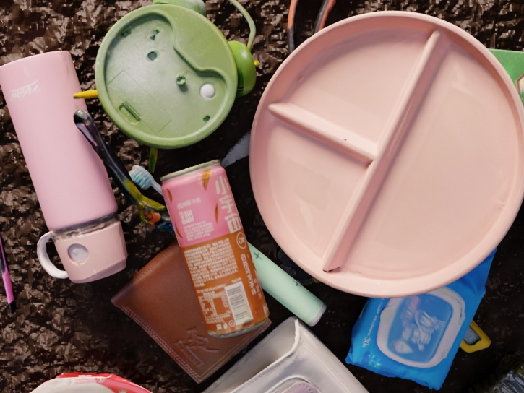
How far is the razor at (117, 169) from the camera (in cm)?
58.0
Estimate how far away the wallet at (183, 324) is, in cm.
63.4
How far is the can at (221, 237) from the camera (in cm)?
57.6
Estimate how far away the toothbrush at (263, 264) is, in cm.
61.8
